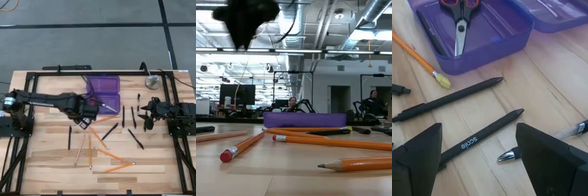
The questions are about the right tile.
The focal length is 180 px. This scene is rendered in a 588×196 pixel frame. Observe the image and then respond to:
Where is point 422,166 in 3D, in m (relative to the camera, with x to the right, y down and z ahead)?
(-0.026, 0.027, 0.066)

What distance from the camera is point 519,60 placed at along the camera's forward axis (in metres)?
0.254

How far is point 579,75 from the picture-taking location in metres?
0.243

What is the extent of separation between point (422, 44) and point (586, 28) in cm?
25.3

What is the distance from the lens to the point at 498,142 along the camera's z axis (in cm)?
19.1

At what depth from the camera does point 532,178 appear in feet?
0.300

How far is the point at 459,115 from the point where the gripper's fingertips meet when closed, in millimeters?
101

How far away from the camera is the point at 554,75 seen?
0.242 meters

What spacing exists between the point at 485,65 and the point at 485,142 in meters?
0.109

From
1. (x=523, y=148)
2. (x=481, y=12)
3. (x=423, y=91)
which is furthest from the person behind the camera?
(x=481, y=12)

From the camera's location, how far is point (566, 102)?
22.1 centimetres

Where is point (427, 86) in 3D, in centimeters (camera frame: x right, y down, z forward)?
(-8.3, -1.5, 22.5)

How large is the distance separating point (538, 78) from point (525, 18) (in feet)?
0.292

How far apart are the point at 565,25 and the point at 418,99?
22.9 cm

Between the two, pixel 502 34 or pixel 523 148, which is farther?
pixel 502 34

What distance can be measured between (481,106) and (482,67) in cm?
6.1

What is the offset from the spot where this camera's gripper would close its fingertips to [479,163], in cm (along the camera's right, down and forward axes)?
(-0.5, 4.6, 6.9)

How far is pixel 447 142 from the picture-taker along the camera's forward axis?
18.7 cm

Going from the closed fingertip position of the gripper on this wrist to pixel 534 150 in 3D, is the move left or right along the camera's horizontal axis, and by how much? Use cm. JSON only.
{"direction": "right", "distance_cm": 2.7}

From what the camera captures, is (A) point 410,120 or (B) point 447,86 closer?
(A) point 410,120

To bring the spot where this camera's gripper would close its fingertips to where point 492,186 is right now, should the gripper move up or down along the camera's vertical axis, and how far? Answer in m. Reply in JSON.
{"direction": "down", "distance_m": 0.065}

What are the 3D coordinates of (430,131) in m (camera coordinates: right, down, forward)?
(-0.030, 0.017, 0.086)

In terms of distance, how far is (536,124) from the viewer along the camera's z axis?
20.4 cm

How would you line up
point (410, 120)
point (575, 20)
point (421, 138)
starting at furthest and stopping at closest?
point (575, 20) > point (410, 120) > point (421, 138)

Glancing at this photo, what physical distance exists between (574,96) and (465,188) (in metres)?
0.162

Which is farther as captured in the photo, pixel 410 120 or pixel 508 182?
pixel 410 120

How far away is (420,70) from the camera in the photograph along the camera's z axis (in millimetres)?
239
